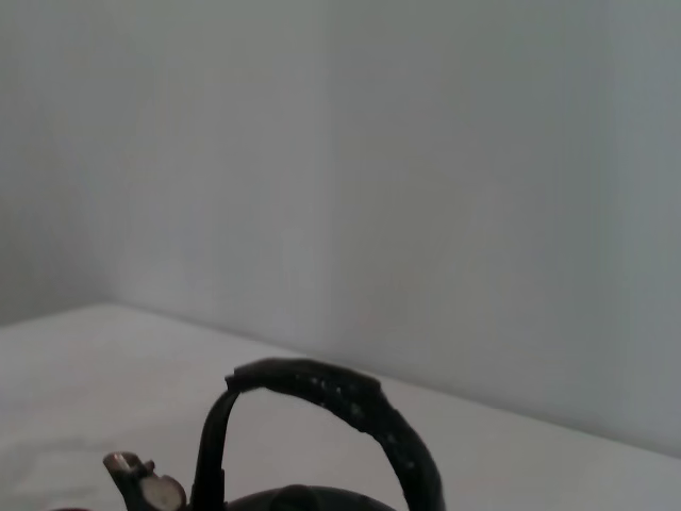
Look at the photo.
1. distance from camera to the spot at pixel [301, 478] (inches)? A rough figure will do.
18 in.
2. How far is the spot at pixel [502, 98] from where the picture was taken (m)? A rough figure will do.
0.51 m.
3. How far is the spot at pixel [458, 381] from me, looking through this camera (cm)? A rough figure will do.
60 cm.
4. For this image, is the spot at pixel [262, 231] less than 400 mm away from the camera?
No.
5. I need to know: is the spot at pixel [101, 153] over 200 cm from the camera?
No.
